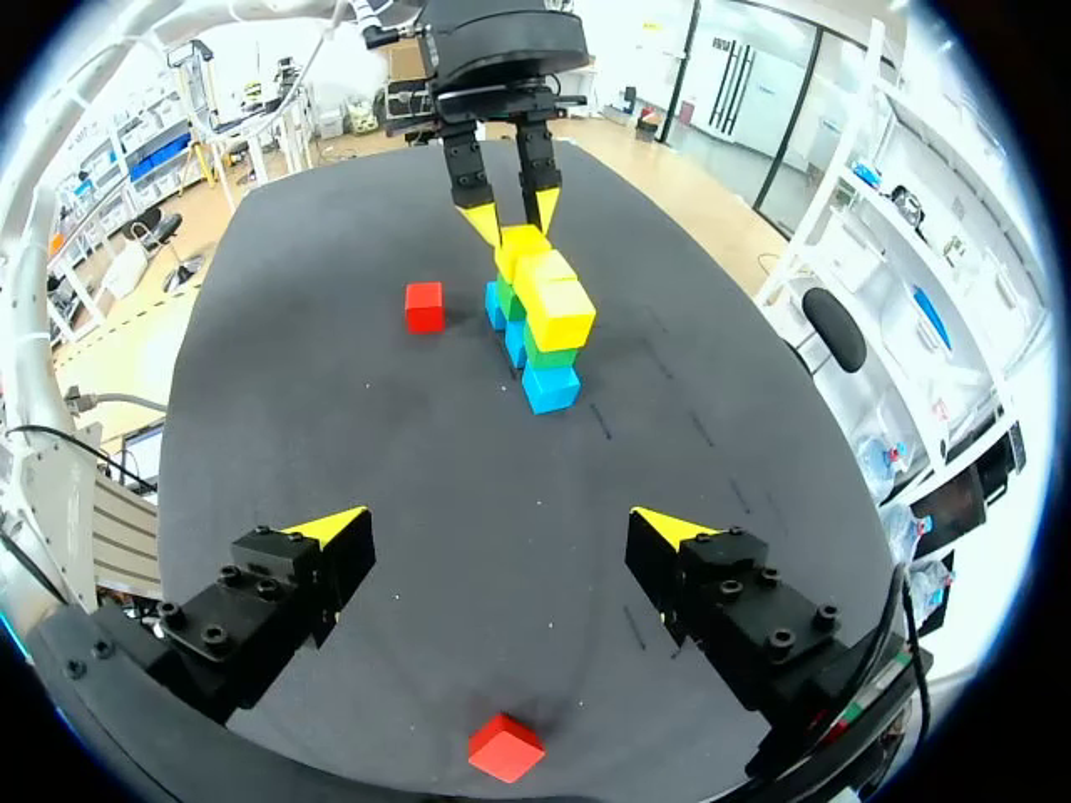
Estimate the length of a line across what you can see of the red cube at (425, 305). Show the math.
Actual span ≈ 4.1 cm
Opposite edges: (425, 283), (425, 332)
Span in the image = 332 - 283 = 49 px
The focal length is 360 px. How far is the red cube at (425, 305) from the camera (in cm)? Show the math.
Distance = focal length × actual span / span in the image = 360 × 4.1 / 49 = 30.1 cm
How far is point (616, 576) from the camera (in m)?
0.196
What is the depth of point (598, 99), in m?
2.832
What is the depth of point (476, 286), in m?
0.327
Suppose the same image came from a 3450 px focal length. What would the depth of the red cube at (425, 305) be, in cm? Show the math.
Distance = focal length × actual span / span in the image = 3450 × 4.1 / 49 = 288.7 cm
